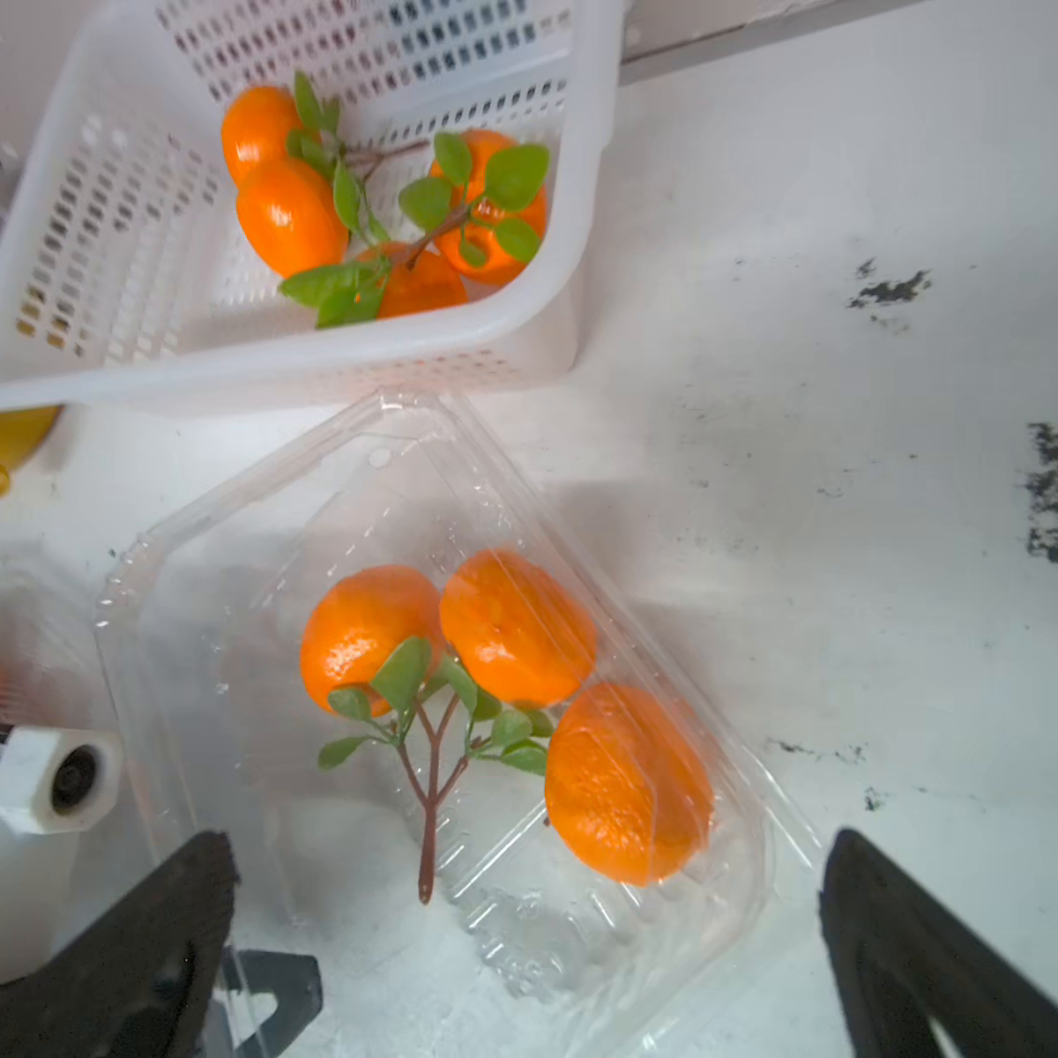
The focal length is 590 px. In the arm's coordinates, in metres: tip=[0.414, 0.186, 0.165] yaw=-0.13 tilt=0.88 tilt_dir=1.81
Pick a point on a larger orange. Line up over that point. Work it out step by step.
Larger orange: at (628, 791)
Spot straight below the gripper: (663, 808)
Error right in the image ~ -0.011 m
Error up in the image ~ 0.005 m
Image right, in the arm's axes = (cos(yaw), sin(yaw)) = (cos(-0.13), sin(-0.13)) = (0.992, -0.130)
Image up, in the arm's axes = (-sin(yaw), cos(yaw)) = (0.130, 0.992)
Move = error right * image right + error up * image up = -0.011 * (0.992, -0.130) + 0.005 * (0.130, 0.992) = (-0.010, 0.006) m
Target = tip + move = (0.414, 0.186) + (-0.010, 0.006) = (0.404, 0.192) m
Distance to move = sqrt((-0.010)**2 + 0.006**2) = 0.012 m
Lined up before moving (within 0.02 m)? 0.012 < 0.02, so yes
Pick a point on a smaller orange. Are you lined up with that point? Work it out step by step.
Smaller orange: at (257, 126)
Spot straight below the gripper: (663, 808)
Error right in the image ~ -0.201 m
Error up in the image ~ 0.328 m
Image right, in the arm's axes = (cos(yaw), sin(yaw)) = (cos(-0.13), sin(-0.13)) = (0.992, -0.130)
Image up, in the arm's axes = (-sin(yaw), cos(yaw)) = (0.130, 0.992)
Move = error right * image right + error up * image up = -0.201 * (0.992, -0.130) + 0.328 * (0.130, 0.992) = (-0.157, 0.352) m
Target = tip + move = (0.414, 0.186) + (-0.157, 0.352) = (0.257, 0.538) m
Distance to move = sqrt((-0.157)**2 + 0.352**2) = 0.385 m
Lined up (within 0.02 m)? 0.385 >= 0.02, so no
